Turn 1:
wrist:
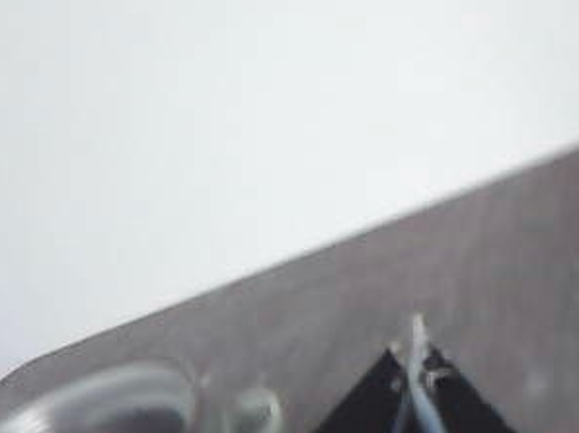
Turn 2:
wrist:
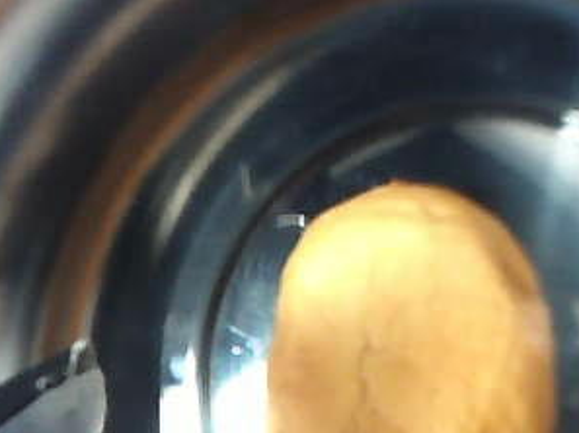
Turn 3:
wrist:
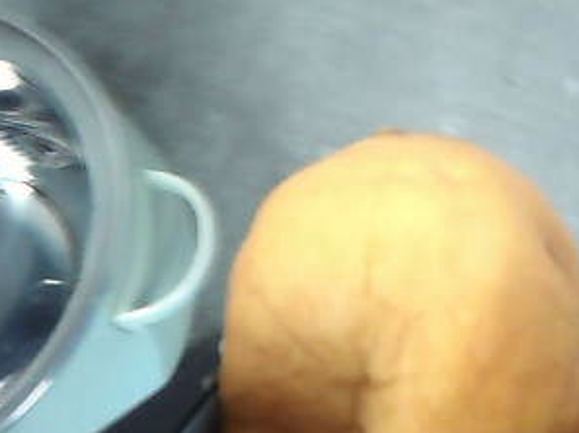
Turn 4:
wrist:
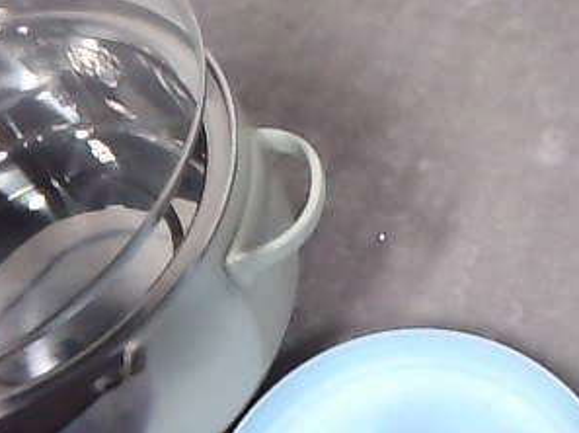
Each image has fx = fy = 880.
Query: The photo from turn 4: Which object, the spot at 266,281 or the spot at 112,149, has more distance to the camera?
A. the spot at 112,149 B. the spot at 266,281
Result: A. the spot at 112,149
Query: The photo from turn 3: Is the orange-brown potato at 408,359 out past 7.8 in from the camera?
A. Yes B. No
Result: B. No
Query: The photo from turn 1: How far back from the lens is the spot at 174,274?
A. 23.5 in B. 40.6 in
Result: B. 40.6 in
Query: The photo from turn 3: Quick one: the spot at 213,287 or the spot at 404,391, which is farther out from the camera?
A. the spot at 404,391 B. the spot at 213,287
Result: B. the spot at 213,287
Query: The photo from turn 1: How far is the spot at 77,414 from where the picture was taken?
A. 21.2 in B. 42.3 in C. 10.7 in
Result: A. 21.2 in
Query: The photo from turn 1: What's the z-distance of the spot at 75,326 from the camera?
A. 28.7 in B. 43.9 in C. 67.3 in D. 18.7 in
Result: B. 43.9 in
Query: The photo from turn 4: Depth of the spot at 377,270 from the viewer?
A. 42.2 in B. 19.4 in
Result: B. 19.4 in
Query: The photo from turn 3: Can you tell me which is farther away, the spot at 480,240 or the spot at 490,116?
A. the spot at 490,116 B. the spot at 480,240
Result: A. the spot at 490,116
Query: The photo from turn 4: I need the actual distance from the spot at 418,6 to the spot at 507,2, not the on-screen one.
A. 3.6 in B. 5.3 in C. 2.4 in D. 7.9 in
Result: C. 2.4 in
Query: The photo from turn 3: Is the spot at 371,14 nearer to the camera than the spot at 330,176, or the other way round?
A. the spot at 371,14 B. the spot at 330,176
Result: B. the spot at 330,176
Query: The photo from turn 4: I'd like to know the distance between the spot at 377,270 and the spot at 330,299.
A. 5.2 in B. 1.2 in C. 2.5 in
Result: B. 1.2 in
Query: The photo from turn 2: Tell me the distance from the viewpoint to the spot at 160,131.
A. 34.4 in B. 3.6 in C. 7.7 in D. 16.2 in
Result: C. 7.7 in
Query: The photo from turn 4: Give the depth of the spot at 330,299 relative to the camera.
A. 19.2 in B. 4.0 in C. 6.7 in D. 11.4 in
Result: A. 19.2 in
